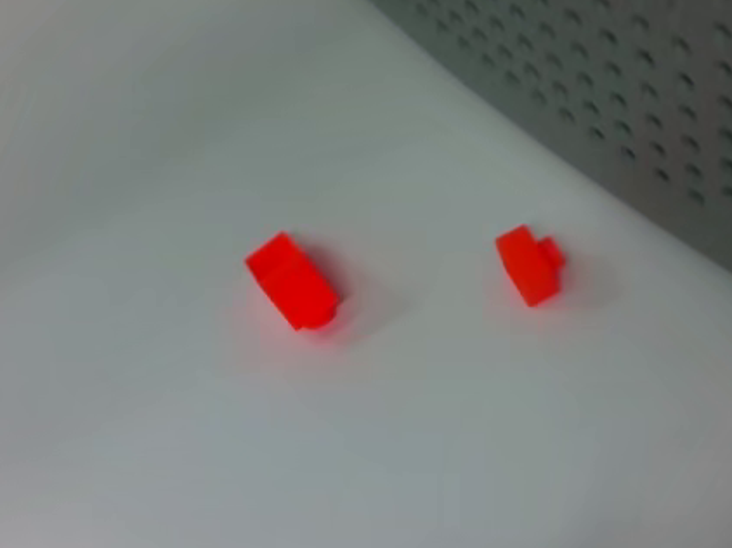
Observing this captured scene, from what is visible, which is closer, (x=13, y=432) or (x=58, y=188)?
(x=13, y=432)

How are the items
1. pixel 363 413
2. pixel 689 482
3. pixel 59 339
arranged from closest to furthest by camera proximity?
1. pixel 689 482
2. pixel 363 413
3. pixel 59 339

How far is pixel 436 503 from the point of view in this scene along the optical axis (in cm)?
27.4

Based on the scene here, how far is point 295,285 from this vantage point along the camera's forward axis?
30.6cm

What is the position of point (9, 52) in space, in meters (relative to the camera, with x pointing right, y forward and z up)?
(-0.145, 0.426, 0.090)

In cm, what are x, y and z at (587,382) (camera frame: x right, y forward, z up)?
(5.8, 27.7, -2.8)

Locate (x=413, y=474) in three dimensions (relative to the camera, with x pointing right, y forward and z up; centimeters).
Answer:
(1.3, 28.0, -5.3)

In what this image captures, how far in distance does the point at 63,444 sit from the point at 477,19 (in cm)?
17.7

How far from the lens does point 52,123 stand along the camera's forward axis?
39.6 centimetres

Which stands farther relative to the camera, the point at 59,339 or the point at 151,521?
the point at 59,339

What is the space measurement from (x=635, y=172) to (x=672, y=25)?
6.5 centimetres

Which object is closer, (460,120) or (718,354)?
(718,354)

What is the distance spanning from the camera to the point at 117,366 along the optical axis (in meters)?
0.330

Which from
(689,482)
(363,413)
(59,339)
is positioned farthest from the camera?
(59,339)

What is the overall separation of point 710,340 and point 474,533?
7.7 cm

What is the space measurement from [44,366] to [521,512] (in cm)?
16.4

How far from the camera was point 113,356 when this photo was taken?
332mm

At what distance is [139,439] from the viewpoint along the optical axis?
314 mm

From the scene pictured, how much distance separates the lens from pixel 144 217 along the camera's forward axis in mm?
358

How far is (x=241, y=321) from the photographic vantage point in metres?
0.323

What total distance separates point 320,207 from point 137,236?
0.066 metres

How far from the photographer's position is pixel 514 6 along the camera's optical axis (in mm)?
252

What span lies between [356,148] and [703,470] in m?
0.148
